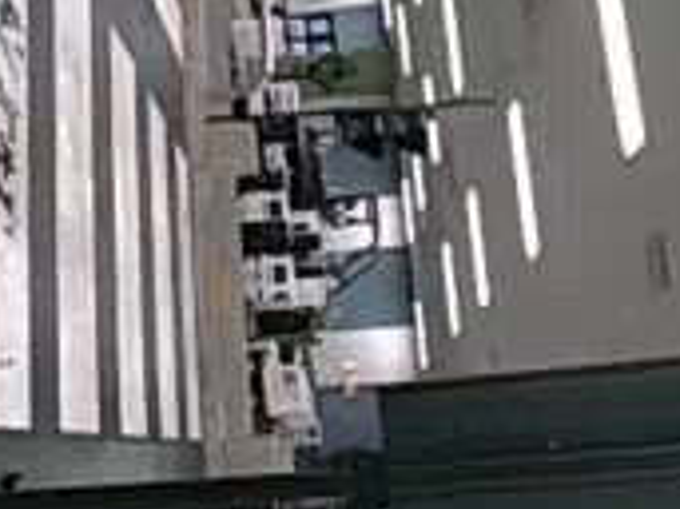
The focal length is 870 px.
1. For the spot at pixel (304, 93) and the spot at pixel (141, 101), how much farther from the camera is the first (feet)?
13 feet
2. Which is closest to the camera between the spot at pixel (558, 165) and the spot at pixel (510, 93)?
the spot at pixel (558, 165)
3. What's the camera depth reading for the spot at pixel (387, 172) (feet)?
33 feet
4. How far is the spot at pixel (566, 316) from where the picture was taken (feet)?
20 feet
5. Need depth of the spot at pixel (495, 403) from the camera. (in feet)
6 feet
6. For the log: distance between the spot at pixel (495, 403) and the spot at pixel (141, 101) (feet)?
13 feet
